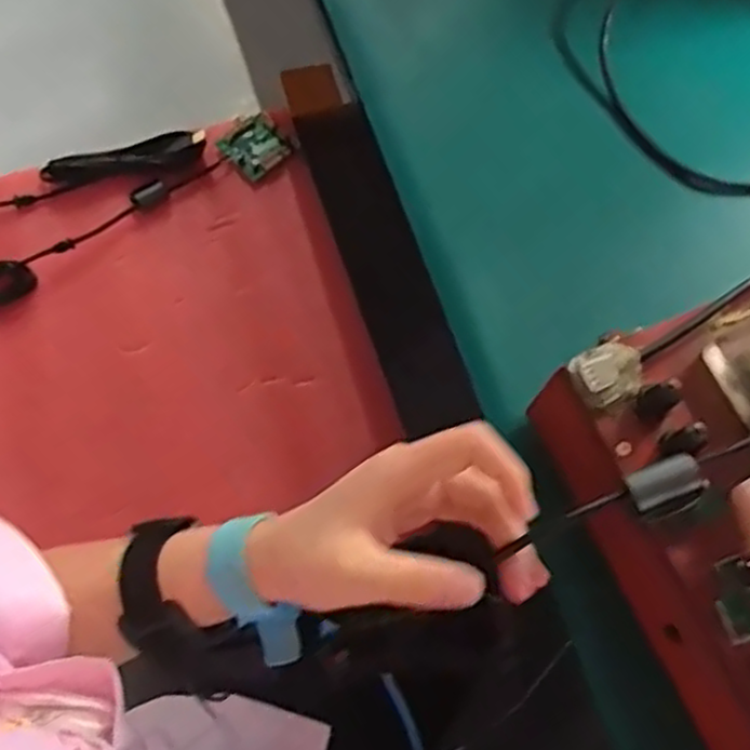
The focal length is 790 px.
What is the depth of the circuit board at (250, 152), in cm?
74.9
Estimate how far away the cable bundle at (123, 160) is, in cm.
72.9
